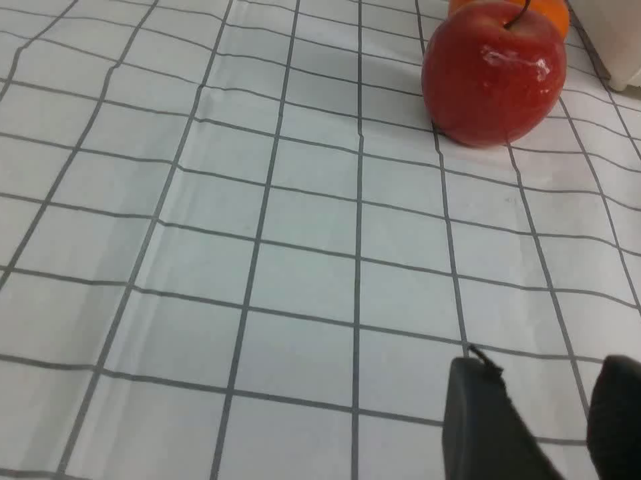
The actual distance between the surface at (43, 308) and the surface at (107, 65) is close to 17.0 centimeters.
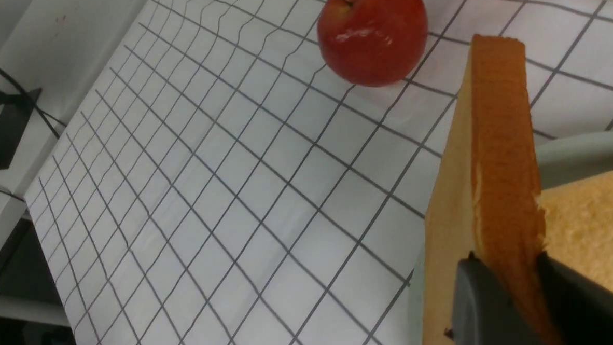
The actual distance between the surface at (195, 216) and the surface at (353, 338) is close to 22.5 centimeters.
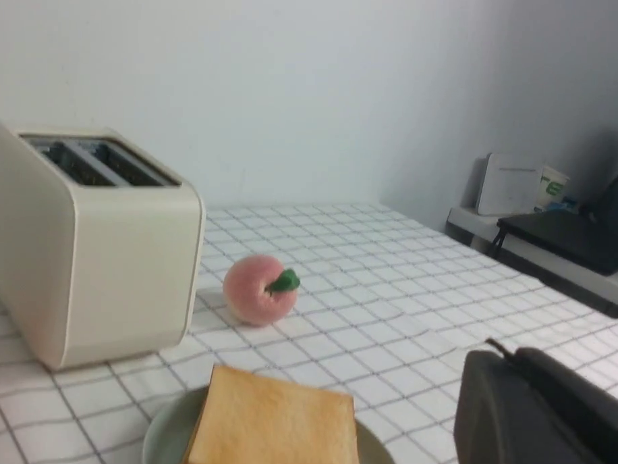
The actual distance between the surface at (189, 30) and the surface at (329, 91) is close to 28.3 centimeters.
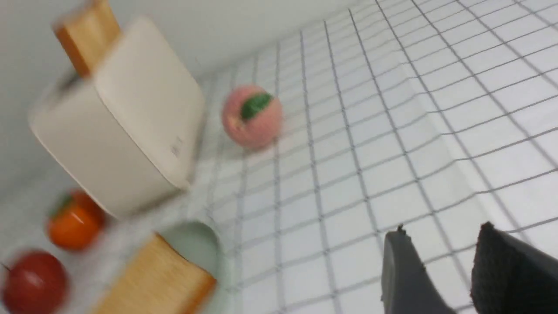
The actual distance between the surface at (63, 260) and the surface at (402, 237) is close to 63.0 centimeters.
